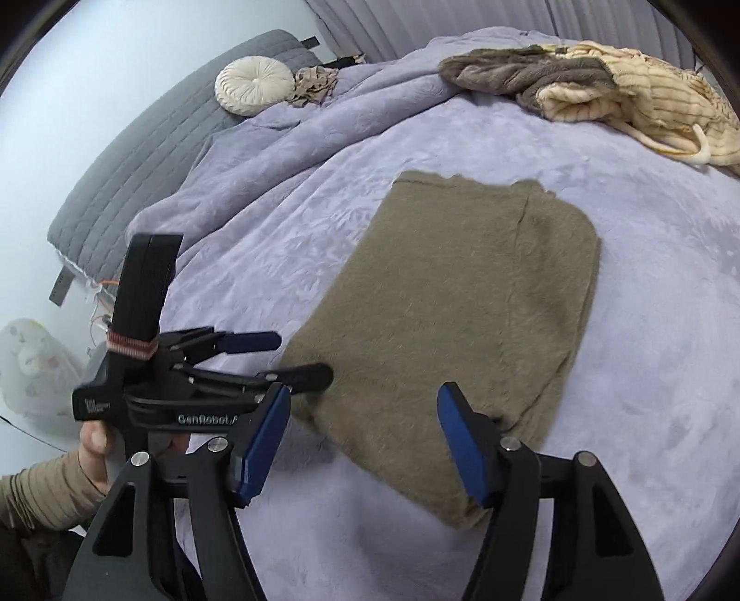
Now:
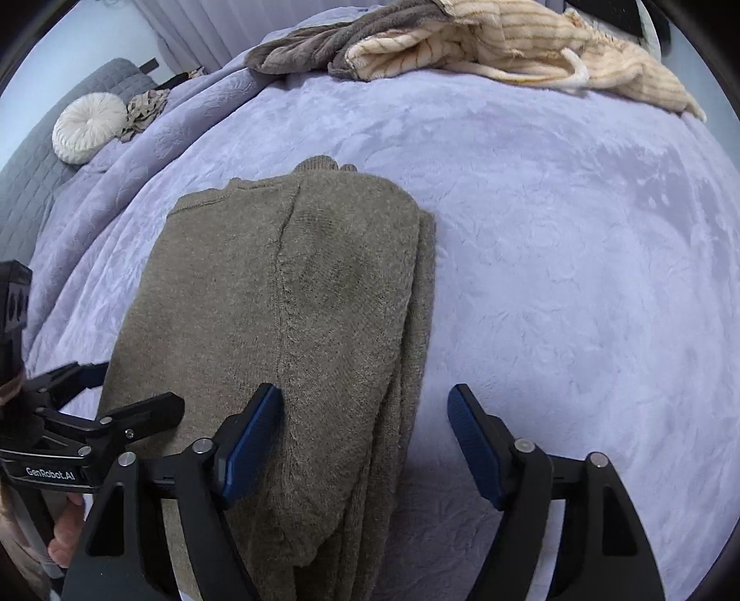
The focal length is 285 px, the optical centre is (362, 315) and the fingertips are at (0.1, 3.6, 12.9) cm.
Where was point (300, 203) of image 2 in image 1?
[529, 210]
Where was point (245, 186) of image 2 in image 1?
[475, 184]
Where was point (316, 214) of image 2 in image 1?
[542, 219]
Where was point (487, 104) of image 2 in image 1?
[639, 169]
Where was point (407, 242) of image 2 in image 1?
[589, 251]
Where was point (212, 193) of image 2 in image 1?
[439, 178]
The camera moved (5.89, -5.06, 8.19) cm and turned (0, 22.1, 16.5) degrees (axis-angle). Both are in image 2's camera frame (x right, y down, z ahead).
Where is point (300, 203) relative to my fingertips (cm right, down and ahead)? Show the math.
Same point in image 1: (529, 210)
Lens distortion: too large to triangulate
Depth by eye: about 14.3 cm
Right of the camera: about -3.3 cm
Down from the camera: about -6.1 cm
From the fingertips = (right, down, depth) - fingertips = (-3.3, -6.1, 14.3) - (0.1, 3.6, 12.9) = (-3.4, -9.7, 1.4) cm
Between the fingers? no
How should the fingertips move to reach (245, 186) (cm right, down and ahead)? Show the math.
Same point in image 1: (475, 184)
Lens distortion: too large to triangulate
Depth by eye: about 17.9 cm
Right of the camera: about -8.5 cm
Down from the camera: about -9.4 cm
From the fingertips = (right, down, depth) - fingertips = (-8.5, -9.4, 17.9) - (0.1, 3.6, 12.9) = (-8.6, -13.0, 5.0) cm
Between the fingers? no
